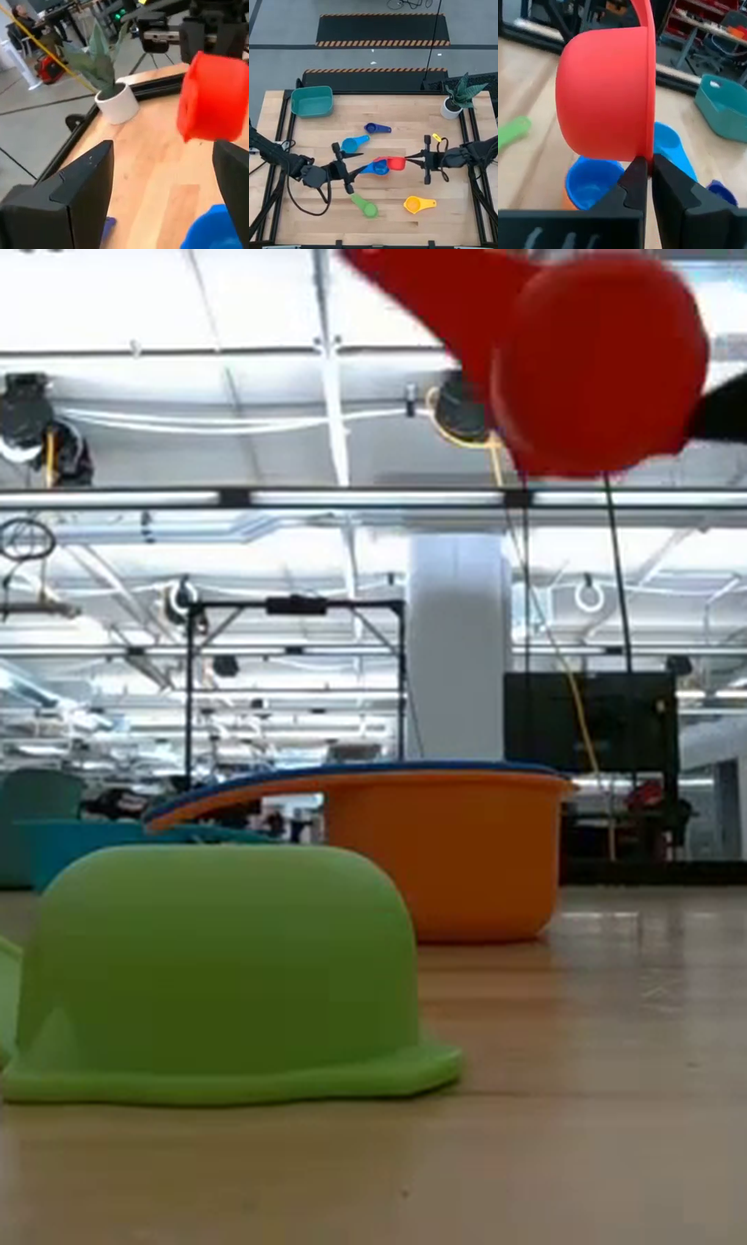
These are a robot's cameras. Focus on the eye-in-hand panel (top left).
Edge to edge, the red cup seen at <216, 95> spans 5.4 centimeters.
